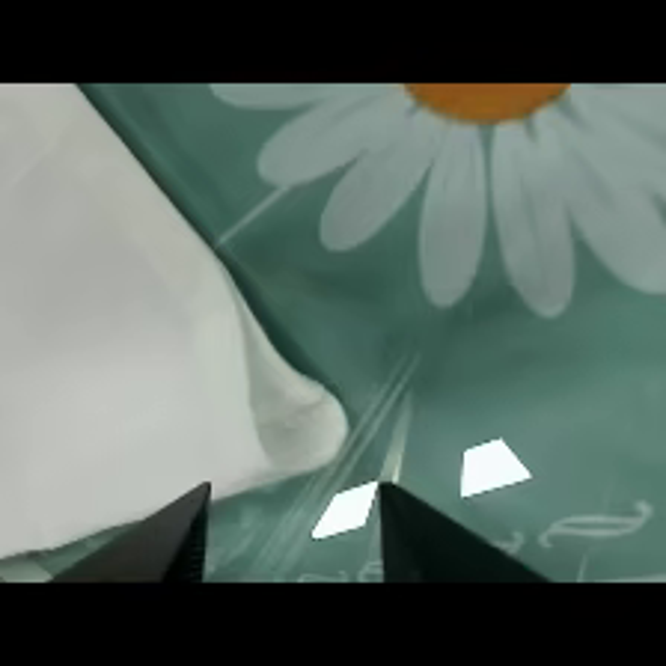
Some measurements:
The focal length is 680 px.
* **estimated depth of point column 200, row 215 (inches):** 8.1
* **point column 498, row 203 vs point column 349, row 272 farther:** point column 349, row 272
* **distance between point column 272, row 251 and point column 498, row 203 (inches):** 2.6
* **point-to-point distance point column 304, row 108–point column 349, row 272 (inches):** 1.8
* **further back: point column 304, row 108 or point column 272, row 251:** point column 272, row 251
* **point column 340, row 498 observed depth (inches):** 9.9
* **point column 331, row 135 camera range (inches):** 6.7
